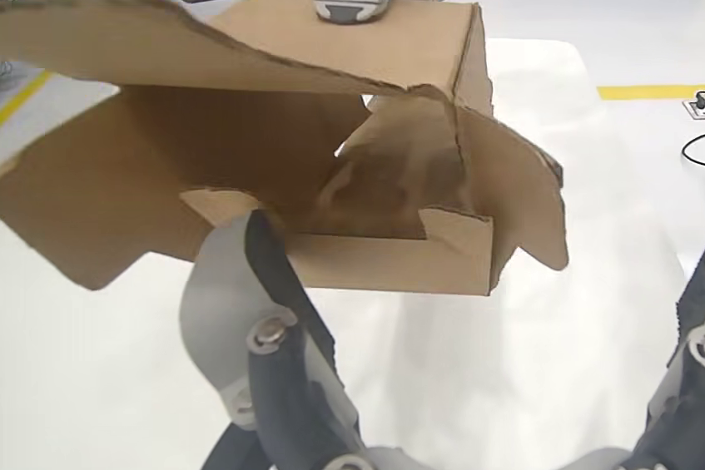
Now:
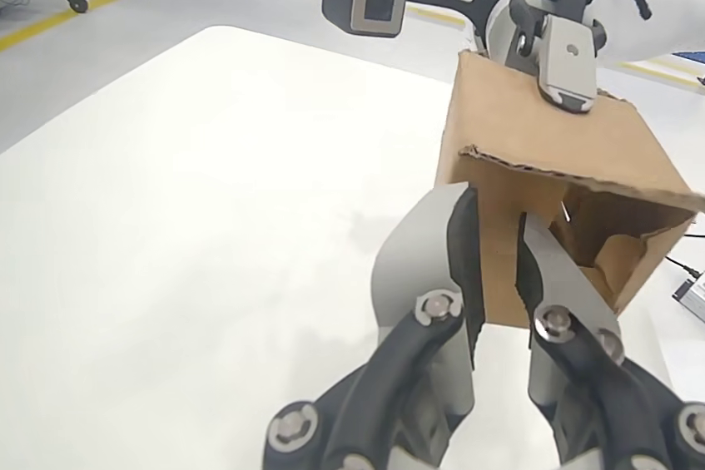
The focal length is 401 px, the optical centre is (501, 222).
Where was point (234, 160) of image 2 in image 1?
hidden
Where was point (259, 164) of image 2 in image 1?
hidden
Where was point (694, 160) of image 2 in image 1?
out of view
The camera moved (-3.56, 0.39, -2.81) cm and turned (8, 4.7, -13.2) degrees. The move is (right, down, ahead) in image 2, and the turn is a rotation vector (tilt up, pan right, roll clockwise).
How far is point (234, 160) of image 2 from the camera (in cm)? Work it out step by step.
Same point in image 1: hidden, so can't triangulate
Depth ≈ 38.0 cm
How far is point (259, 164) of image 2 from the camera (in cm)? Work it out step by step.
Same point in image 1: hidden, so can't triangulate
Depth ≈ 38.5 cm
